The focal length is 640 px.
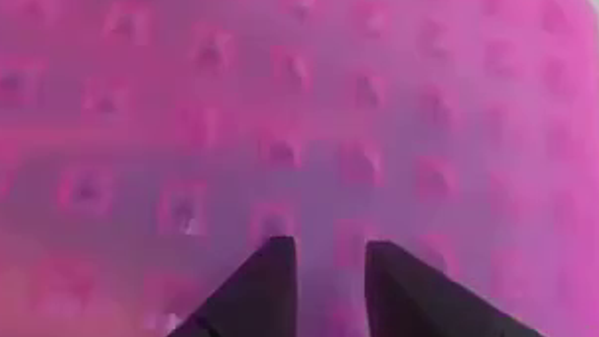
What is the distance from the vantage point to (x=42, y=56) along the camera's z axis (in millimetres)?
116

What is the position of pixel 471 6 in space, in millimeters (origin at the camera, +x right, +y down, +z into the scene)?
(42, -40, 158)

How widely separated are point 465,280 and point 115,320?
0.070 m

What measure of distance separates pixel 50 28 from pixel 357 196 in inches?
2.67

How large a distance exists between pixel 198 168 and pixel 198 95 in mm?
15

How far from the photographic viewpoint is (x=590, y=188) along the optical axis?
0.504ft

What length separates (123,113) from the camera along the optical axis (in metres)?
0.118

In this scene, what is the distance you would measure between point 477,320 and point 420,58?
0.277ft

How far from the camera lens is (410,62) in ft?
0.480

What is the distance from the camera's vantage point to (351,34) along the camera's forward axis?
143 millimetres

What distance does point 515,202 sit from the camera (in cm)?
14.4

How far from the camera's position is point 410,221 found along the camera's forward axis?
5.22 inches

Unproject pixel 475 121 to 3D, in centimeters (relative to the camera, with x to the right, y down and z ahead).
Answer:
(4.0, -1.1, 14.8)

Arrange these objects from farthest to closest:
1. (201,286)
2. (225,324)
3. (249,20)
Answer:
1. (249,20)
2. (201,286)
3. (225,324)

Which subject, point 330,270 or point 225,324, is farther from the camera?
point 330,270

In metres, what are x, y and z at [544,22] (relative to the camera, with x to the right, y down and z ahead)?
(0.063, -0.037, 0.166)

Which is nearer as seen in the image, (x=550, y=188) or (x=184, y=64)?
(x=184, y=64)

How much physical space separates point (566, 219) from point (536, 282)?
1.9 cm

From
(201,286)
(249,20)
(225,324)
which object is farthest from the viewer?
(249,20)

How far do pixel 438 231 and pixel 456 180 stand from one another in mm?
13

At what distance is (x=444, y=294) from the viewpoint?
8.3cm

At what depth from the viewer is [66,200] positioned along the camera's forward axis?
0.109m
